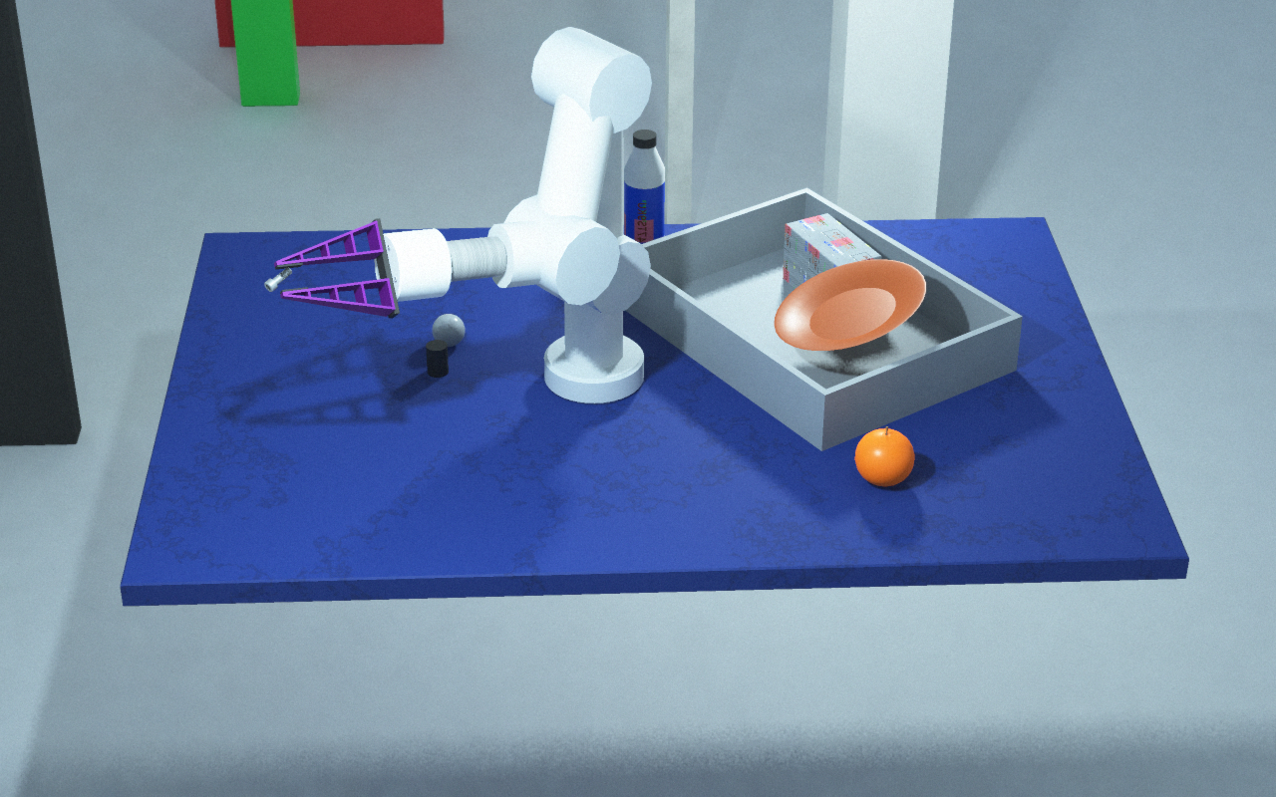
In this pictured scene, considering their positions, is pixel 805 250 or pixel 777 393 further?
pixel 805 250

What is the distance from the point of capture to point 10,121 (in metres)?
3.415

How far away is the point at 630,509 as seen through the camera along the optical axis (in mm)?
2434

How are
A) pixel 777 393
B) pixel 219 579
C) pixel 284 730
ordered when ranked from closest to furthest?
pixel 219 579
pixel 777 393
pixel 284 730

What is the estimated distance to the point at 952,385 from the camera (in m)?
2.617

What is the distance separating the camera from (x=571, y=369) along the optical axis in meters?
2.610

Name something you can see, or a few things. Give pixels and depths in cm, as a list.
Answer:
- plate (849, 305): 266.4 cm
- bottle (644, 189): 286.4 cm

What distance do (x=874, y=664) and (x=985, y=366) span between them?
0.760 meters

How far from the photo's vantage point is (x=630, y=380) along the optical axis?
102.79 inches

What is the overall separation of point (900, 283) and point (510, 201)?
1.926 metres

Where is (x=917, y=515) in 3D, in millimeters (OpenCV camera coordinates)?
(302, 127, 2427)

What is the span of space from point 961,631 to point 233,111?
7.319ft

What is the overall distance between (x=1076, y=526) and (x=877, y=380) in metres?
0.283

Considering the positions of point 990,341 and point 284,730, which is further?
point 284,730

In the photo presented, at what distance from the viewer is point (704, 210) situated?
444.9 cm

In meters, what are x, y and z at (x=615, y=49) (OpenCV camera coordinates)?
(-0.024, -0.375, 2.410)

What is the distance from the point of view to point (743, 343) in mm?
2594

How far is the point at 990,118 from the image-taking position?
4811 mm
